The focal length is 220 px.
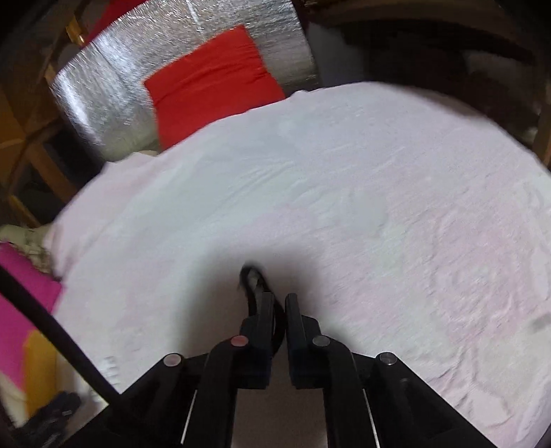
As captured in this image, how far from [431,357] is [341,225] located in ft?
0.39

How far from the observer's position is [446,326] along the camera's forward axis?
0.09 meters

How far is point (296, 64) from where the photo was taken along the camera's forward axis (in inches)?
25.59

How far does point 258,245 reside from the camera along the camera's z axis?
0.587ft

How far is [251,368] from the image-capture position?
62 mm

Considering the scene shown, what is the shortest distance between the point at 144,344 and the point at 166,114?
0.65m

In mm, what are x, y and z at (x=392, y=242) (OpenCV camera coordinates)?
(86, 12, 142)

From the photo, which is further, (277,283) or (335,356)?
(277,283)

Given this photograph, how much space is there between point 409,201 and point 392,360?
143 millimetres

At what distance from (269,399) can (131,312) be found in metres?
0.17

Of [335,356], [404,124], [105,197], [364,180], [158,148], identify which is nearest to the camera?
[335,356]

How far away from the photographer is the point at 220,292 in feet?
0.53

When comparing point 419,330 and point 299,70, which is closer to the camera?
point 419,330

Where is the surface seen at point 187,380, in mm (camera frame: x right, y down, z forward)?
(-31, 53, 56)

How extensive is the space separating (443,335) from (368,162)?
17.6 cm

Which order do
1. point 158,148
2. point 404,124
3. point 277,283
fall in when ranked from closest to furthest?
point 277,283
point 404,124
point 158,148

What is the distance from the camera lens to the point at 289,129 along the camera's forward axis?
0.32 meters

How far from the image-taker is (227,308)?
0.491 ft

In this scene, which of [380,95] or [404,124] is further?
[380,95]

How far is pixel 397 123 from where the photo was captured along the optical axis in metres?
0.25

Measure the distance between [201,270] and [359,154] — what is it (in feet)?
0.66

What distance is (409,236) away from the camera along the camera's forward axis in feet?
0.46

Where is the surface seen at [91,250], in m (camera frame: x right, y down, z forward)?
(-0.401, 0.047, 0.345)
